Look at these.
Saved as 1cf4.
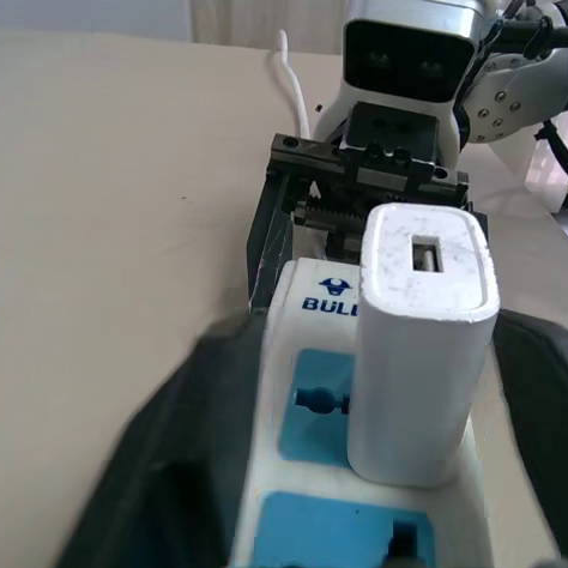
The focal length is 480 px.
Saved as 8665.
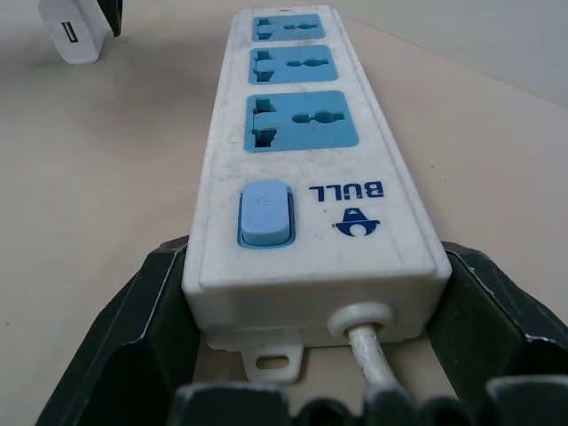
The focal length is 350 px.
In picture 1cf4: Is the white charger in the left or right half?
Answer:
right
